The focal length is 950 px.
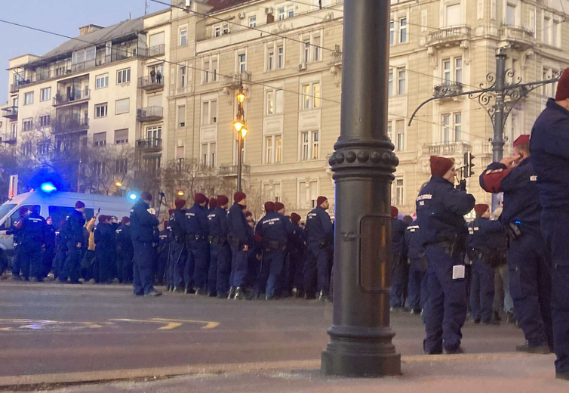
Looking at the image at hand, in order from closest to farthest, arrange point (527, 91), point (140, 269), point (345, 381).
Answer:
1. point (345, 381)
2. point (140, 269)
3. point (527, 91)

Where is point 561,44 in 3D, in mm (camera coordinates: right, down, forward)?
(15915, -8726, 54871)

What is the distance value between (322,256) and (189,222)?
2.96 m

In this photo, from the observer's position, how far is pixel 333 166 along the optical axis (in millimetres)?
6644

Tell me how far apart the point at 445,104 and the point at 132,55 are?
31.5 meters

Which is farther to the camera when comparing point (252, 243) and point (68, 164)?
point (68, 164)

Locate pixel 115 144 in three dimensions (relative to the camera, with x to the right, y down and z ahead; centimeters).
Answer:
(-1285, -394, 7254)

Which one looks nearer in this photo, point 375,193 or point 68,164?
point 375,193

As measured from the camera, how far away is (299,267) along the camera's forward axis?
2064 cm

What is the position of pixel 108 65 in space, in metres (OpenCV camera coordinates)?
(-14.40, -10.70, 77.87)

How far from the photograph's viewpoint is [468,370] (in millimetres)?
6900

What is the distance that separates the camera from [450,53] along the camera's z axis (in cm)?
5147

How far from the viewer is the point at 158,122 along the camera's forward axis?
72014mm

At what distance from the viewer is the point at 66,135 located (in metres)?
73.1

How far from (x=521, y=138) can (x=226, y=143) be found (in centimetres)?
5623

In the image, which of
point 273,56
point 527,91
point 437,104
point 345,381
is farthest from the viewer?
point 273,56

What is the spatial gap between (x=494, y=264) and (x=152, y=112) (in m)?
58.7

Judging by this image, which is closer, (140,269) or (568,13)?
(140,269)

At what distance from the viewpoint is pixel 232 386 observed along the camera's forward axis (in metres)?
5.81

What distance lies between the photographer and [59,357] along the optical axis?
313 inches

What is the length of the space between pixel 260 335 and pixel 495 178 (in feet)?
10.5

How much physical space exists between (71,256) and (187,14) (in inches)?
1805

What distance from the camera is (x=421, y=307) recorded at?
54.5 feet
